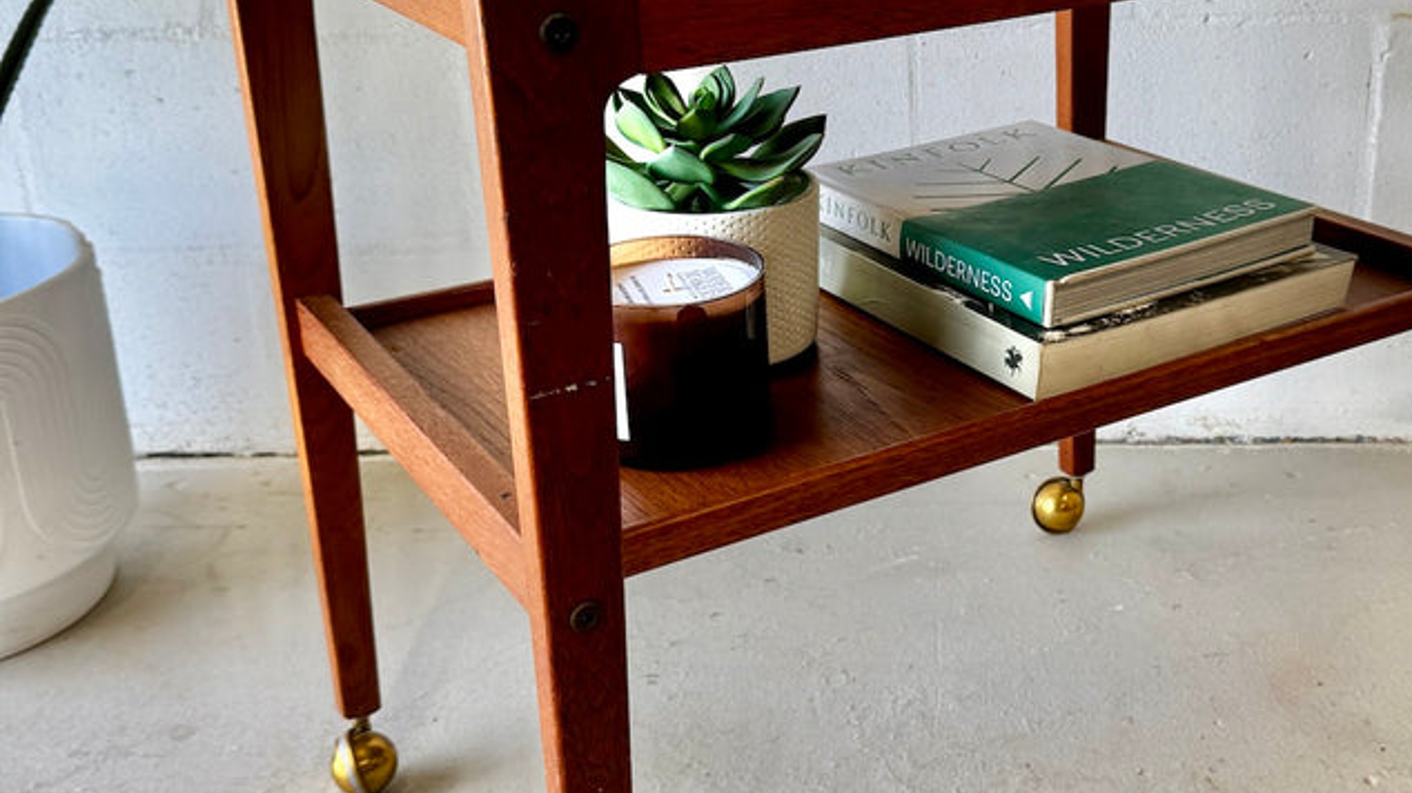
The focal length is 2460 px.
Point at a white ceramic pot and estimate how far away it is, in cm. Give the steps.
Position in the image: (773, 246)
Edges: (609, 199), (816, 292)
Apparent span = sqrt((816 - 609)^2 + (292 - 199)^2) = 227 px
True span ≈ 12.3 cm
Depth = focal length * true span / apparent span = 2460 * 12.3 / 227 = 133.3 cm
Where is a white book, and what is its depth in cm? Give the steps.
Position in the image: (1083, 339)
Edges: (838, 297), (1341, 301)
Apparent span = sqrt((1341 - 838)^2 + (301 - 297)^2) = 503 px
True span ≈ 27.4 cm
Depth = focal length * true span / apparent span = 2460 * 27.4 / 503 = 134.0 cm
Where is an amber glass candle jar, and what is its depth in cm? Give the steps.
Position in the image: (689, 350)
Edges: (684, 239), (695, 468)
Apparent span = sqrt((695 - 684)^2 + (468 - 239)^2) = 229 px
True span ≈ 11.2 cm
Depth = focal length * true span / apparent span = 2460 * 11.2 / 229 = 120.3 cm
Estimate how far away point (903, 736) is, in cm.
153.8
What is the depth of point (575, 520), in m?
1.083
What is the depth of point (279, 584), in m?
1.751
